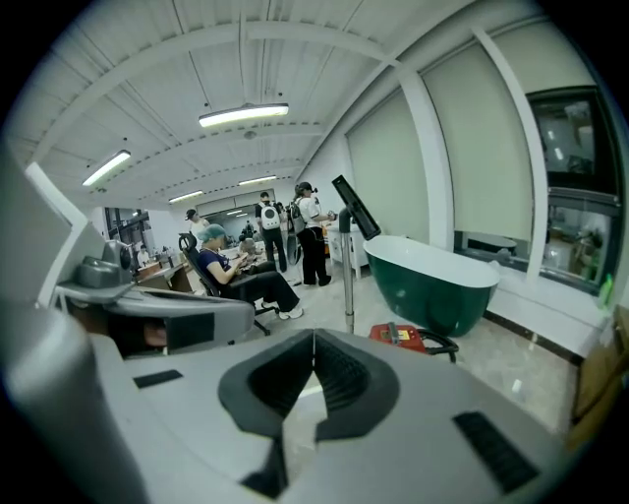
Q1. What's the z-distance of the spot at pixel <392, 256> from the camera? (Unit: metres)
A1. 1.540 metres.

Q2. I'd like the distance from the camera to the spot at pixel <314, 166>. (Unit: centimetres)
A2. About 386.5 centimetres.

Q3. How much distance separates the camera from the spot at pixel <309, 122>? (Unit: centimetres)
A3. The depth is 232.0 centimetres.

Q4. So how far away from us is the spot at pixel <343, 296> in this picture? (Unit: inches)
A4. It's about 70.6 inches away.

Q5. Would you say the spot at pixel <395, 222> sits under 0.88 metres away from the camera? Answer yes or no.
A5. no

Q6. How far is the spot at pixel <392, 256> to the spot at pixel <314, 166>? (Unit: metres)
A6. Approximately 3.521 metres.

